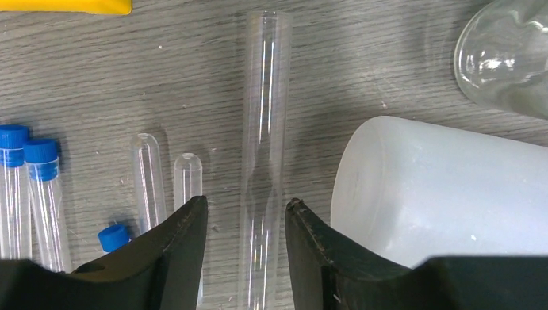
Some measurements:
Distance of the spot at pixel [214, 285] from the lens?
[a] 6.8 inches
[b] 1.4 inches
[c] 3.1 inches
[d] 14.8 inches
a
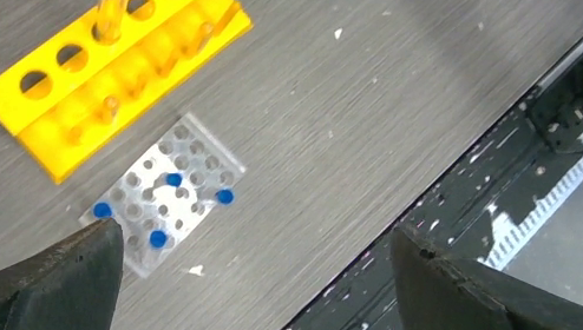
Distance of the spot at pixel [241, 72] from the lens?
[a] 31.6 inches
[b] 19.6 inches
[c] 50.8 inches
b
